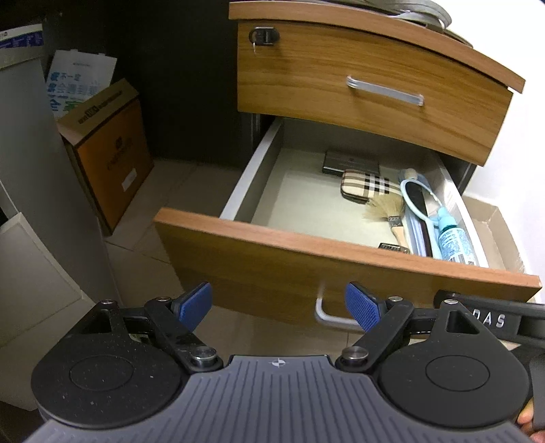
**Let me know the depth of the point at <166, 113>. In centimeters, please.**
77.2 centimeters.

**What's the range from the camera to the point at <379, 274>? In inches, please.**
6.8 inches.

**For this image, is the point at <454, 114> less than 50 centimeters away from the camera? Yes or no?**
Yes.

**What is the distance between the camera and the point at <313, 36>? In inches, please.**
9.4 inches.

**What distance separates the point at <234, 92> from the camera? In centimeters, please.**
69.7 centimeters.

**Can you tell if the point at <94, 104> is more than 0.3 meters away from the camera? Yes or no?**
Yes.

